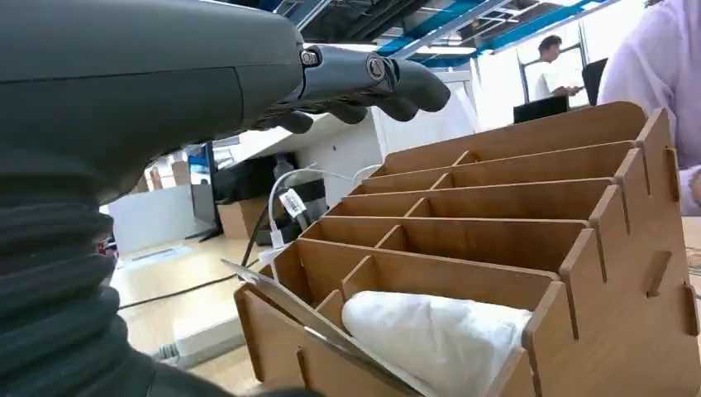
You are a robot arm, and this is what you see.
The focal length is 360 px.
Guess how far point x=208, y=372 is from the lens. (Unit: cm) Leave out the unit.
29.7
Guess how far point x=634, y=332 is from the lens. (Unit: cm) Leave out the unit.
13.6
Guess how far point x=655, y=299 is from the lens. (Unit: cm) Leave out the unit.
14.8
